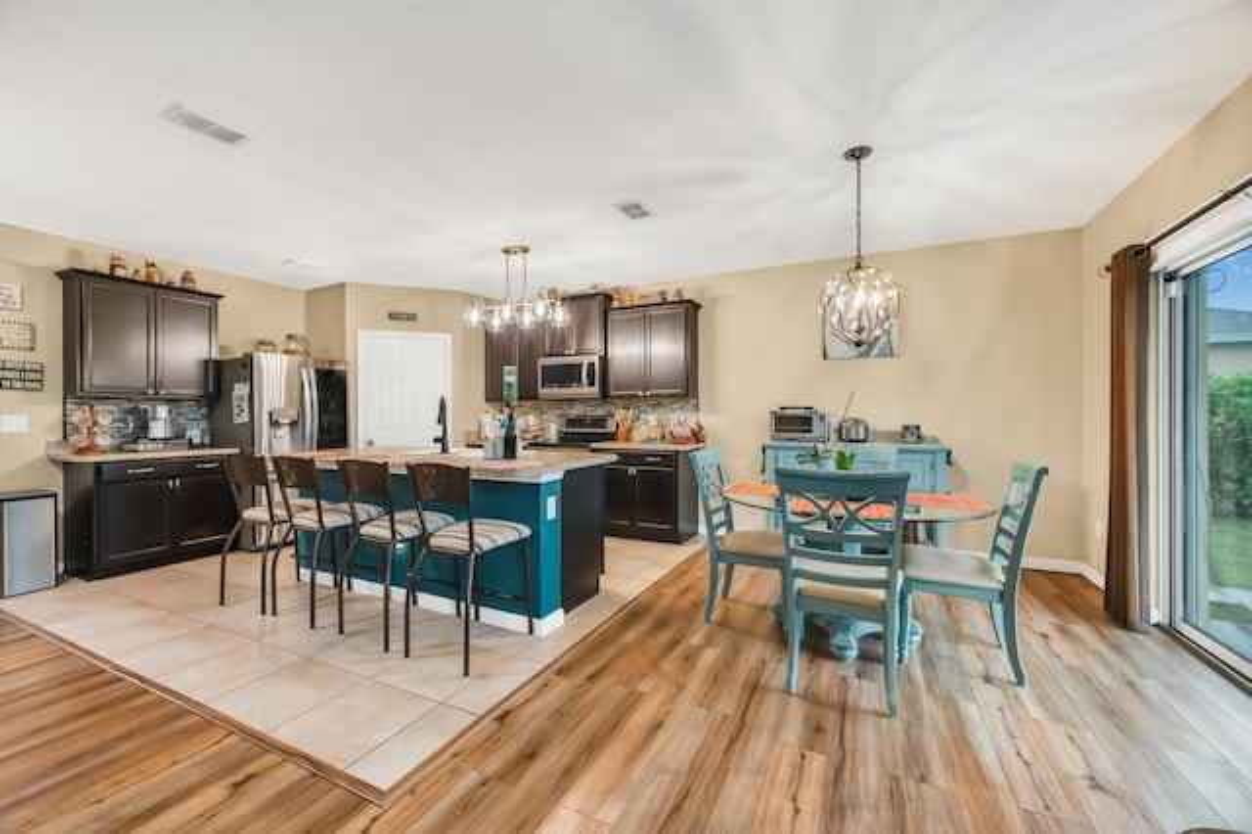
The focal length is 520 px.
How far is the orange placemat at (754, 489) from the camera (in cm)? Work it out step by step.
Endpoints: (726, 486), (777, 491)
Actual size: about 30.0 cm
Size in pixels = sqrt((777 - 726)^2 + (491 - 486)^2) = 51 px
Distance from the camera = focal length * actual size / size in pixels = 520 * 30.0 / 51 = 305.9 cm
